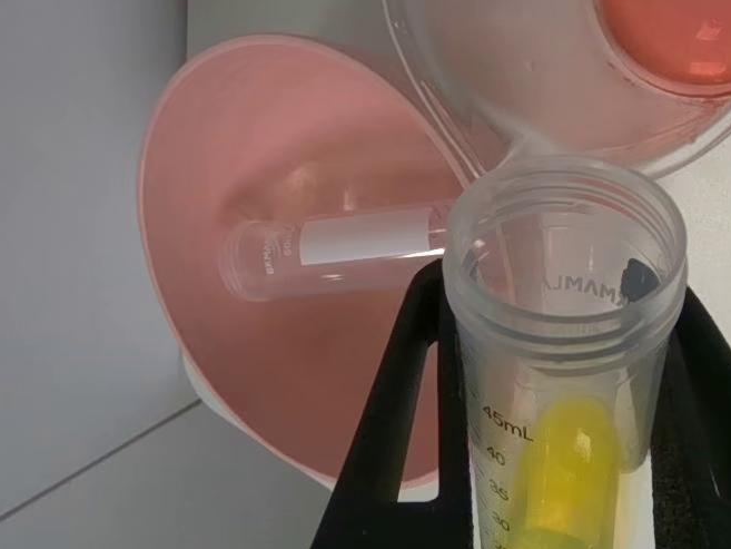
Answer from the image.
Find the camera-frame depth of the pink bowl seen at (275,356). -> The distance between the lens and the pink bowl seen at (275,356) is 11.5 in.
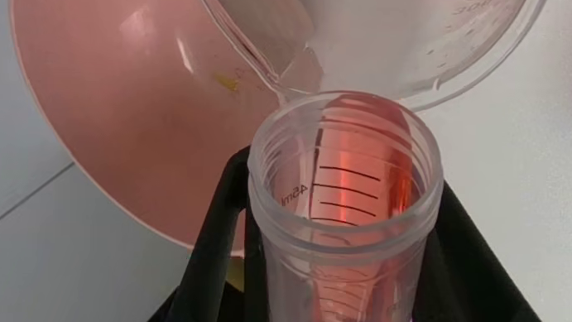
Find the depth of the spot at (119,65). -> The distance between the lens and the spot at (119,65) is 10.8 in.
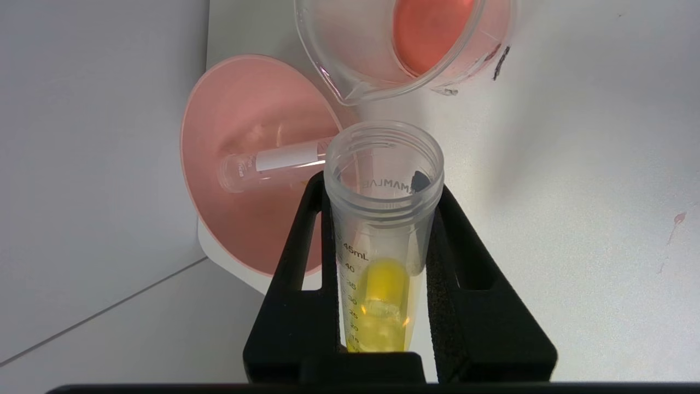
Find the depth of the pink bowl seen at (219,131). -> The distance between the lens and the pink bowl seen at (219,131) is 10.8 in.
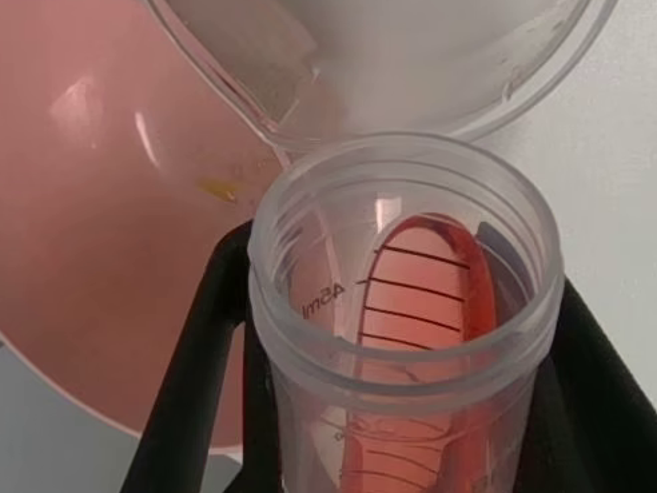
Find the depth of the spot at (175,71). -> The distance between the lens and the spot at (175,71) is 10.7 in.
